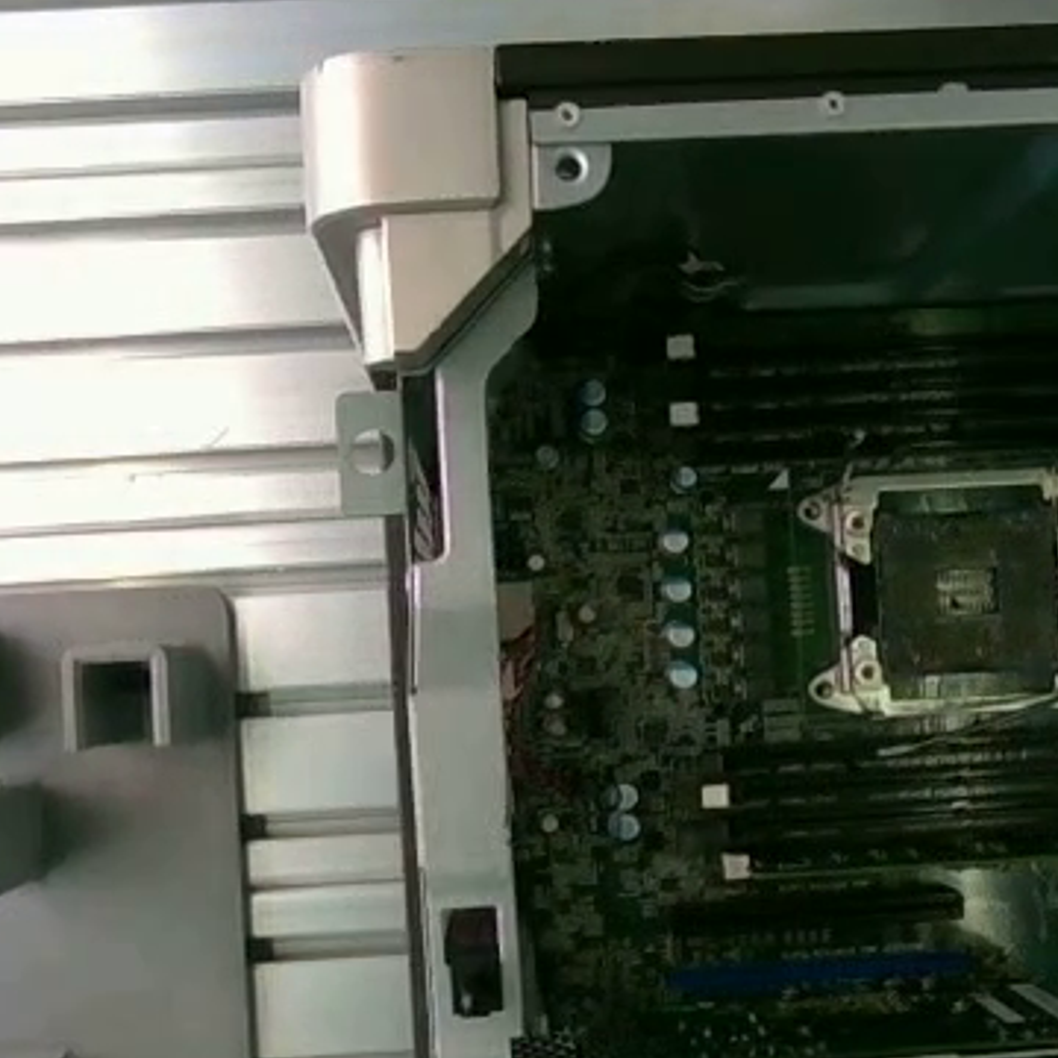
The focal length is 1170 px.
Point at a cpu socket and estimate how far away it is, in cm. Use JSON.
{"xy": [971, 577], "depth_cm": 36.2}
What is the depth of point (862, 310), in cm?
36.6
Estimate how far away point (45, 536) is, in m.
0.380
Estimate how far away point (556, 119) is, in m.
0.216
